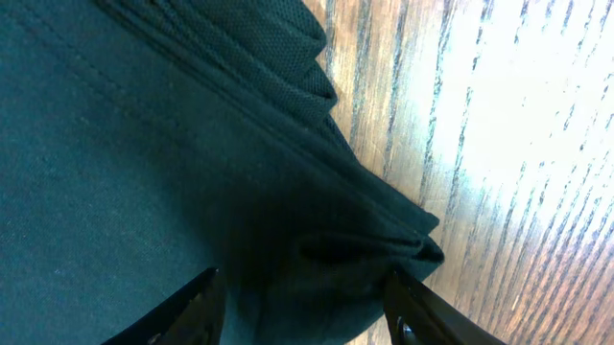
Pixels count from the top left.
The black garment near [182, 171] sits 2.0 inches from the gripper's fingertips.
